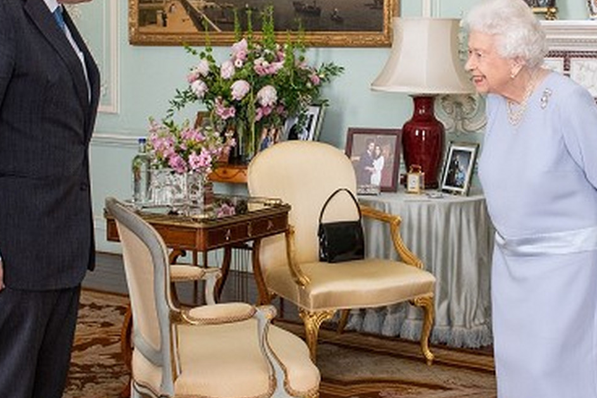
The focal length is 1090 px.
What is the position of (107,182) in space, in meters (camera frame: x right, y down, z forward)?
(-1.32, -0.11, 7.65)

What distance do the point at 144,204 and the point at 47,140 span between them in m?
1.88

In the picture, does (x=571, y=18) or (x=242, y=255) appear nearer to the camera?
(x=571, y=18)

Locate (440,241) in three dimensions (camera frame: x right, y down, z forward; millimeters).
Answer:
(705, 210, 5338)

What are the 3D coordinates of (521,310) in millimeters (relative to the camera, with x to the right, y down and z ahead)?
(640, 319, 3079)

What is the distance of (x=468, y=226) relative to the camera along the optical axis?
5373mm

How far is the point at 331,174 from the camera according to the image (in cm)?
509

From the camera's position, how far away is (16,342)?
2.62 meters

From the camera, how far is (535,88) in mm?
3028

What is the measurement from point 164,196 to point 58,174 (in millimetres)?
1856

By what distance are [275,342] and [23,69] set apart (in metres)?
1.28

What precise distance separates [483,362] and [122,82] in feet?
12.0

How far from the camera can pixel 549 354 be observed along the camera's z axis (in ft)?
9.96

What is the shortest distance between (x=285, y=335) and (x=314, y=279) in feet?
3.96

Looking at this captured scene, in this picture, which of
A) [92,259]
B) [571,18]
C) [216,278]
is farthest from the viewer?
[571,18]

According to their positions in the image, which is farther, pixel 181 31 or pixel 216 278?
pixel 181 31

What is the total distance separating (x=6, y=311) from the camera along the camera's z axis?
8.49 ft

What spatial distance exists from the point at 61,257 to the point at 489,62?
1.27m

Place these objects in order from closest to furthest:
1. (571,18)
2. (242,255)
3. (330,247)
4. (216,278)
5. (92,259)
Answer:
(92,259) < (216,278) < (330,247) < (571,18) < (242,255)

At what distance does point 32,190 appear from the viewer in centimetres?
260

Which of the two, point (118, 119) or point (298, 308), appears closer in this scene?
point (298, 308)

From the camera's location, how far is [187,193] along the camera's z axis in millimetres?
4453

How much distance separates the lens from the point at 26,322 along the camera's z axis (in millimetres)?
2629
